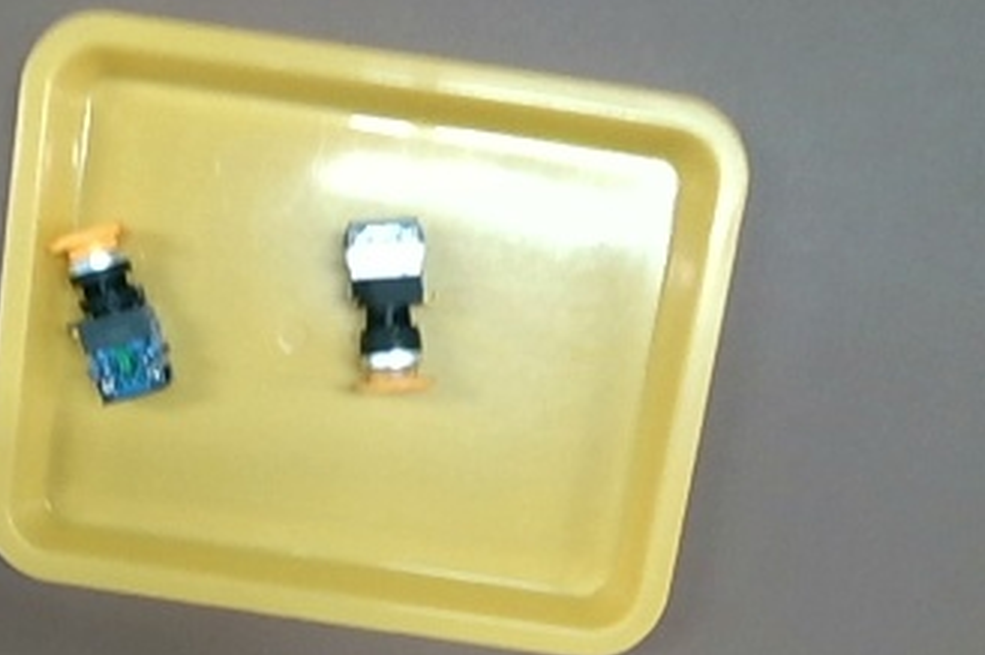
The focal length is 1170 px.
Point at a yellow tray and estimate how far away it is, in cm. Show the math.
Position in the image: (500, 506)
Edge pixels: (5, 286), (707, 386)
Size in pixels = √((707 − 5)² + (386 − 286)²) = 709 px
Actual size ≈ 32.8 cm
Distance from the camera = focal length × actual size ÷ size in pixels = 1170 × 32.8 ÷ 709 = 54.1 cm
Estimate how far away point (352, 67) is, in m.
0.523
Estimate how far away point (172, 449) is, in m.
0.578
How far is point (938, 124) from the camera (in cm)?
54.0
